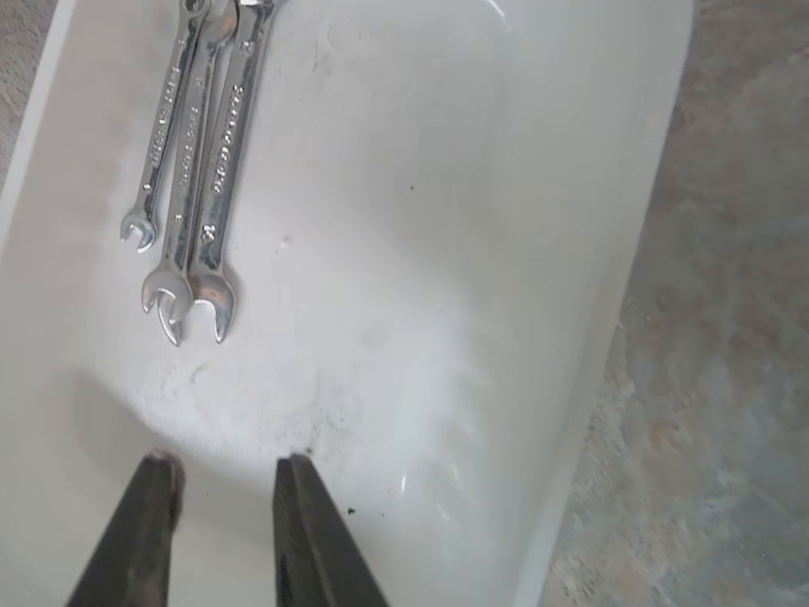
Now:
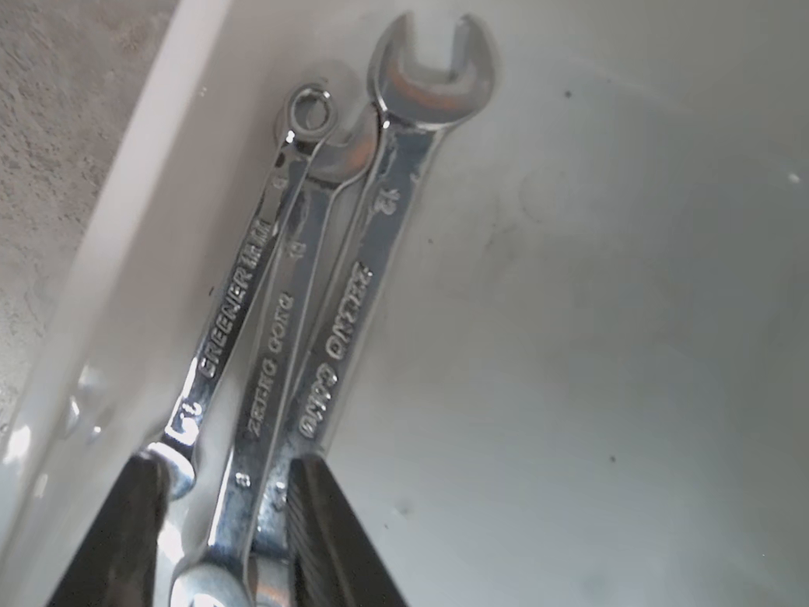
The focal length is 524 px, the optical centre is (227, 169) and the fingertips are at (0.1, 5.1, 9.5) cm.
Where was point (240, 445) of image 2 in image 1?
[179, 204]
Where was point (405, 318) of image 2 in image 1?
[272, 118]
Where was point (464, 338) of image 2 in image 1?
[309, 125]
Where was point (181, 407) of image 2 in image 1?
[141, 188]
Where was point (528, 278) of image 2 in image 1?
[341, 84]
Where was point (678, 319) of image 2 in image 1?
[437, 95]
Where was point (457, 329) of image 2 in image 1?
[304, 120]
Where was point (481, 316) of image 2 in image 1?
[317, 110]
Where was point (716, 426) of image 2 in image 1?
[472, 157]
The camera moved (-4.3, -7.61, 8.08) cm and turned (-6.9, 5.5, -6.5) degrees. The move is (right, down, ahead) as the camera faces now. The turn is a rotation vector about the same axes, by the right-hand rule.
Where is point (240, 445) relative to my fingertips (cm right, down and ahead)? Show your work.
In image 1: (179, 204)
Lens distortion: small
Without the rotation = (179, 204) rotated by (6.9, -5.5, 6.5) degrees = (128, 132)
Parallax in y = 132 - 445 = -313 px
Pixels from centre = 132 - 169 = -37 px
Depth = (focal length * move down - pixels from centre * move ahead) / parallax = (524 * (-7.61) - (-37) * 8.08) / (-313) = (-3987.64 - (-298.96)) / (-313) = -3688.68 / (-313) = 11.8 cm
Right of the camera ≈ 0.3 cm
Down from the camera ≈ 5.8 cm
From the fingertips = (right, down, depth) - fingertips = (0.3, 5.8, 11.8) - (0.1, 5.1, 9.5) = (0.2, 0.7, 2.3) cm
Is that point where the fingertips would close? no
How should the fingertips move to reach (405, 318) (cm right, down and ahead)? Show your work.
In image 1: (272, 118)
Lens distortion: small
Without the rotation = (272, 118) rotated by (6.9, -5.5, 6.5) degrees = (231, 56)
Parallax in y = 56 - 318 = -262 px
Pixels from centre = 56 - 169 = -113 px
Depth = (focal length * move down - pixels from centre * move ahead) / parallax = (524 * (-7.61) - (-113) * 8.08) / (-262) = (-3987.64 - (-913.04)) / (-262) = -3074.6 / (-262) = 11.7 cm
Right of the camera ≈ 4.0 cm
Down from the camera ≈ 3.1 cm
From the fingertips = (right, down, depth) - fingertips = (4.0, 3.1, 11.7) - (0.1, 5.1, 9.5) = (3.9, -2.0, 2.2) cm
Is that point where the fingertips would close? no
